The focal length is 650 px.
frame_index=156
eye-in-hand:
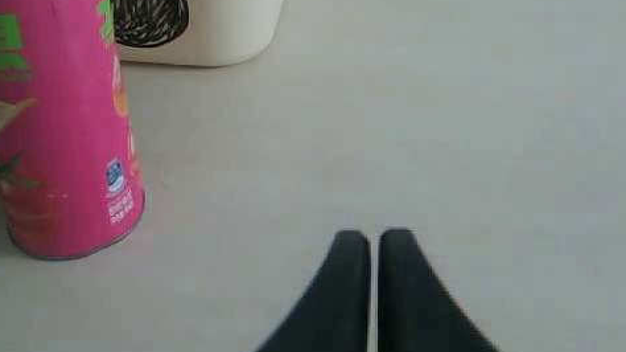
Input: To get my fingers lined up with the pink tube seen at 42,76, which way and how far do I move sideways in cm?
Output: 13.6 cm to the left
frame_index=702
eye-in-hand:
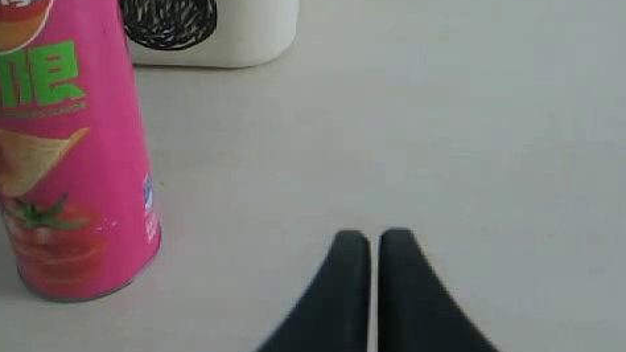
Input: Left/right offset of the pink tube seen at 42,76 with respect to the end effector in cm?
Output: 12.3 cm to the left
